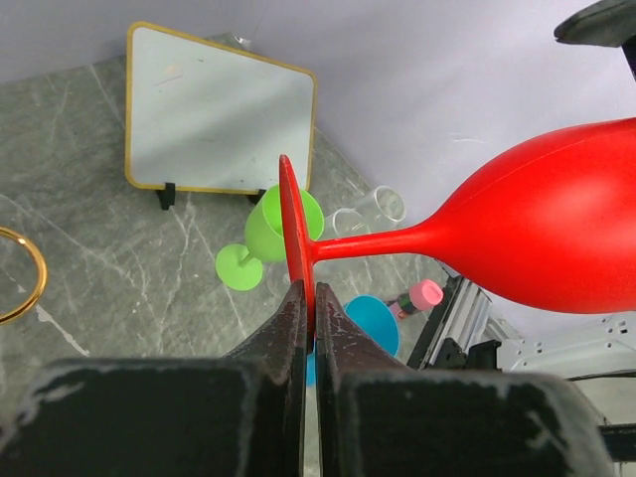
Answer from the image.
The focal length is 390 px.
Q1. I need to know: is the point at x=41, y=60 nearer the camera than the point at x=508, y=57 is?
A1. yes

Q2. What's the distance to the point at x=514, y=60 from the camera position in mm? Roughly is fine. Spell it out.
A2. six hundred twenty-four millimetres

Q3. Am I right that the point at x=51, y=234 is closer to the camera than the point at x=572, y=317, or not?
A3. yes

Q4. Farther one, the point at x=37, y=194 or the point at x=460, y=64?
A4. the point at x=460, y=64

